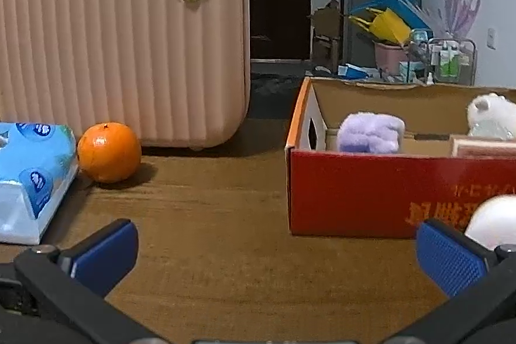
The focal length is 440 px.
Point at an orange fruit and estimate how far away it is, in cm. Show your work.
Pixel: (109, 152)
Opposite edges: (105, 122), (113, 183)
Size in the image = sqrt((113 - 105)^2 + (183 - 122)^2) = 62 px
Actual size ≈ 5.8 cm
Depth = focal length * actual size / size in the image = 440 * 5.8 / 62 = 41.2 cm
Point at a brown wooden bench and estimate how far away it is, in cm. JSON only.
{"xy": [211, 193], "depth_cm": 38.5}
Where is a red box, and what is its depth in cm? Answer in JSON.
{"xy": [457, 193], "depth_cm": 29.1}
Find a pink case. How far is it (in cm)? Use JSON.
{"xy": [120, 35], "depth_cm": 41.7}
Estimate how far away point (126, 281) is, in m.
0.262
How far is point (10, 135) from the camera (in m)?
0.333
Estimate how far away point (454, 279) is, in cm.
10.9
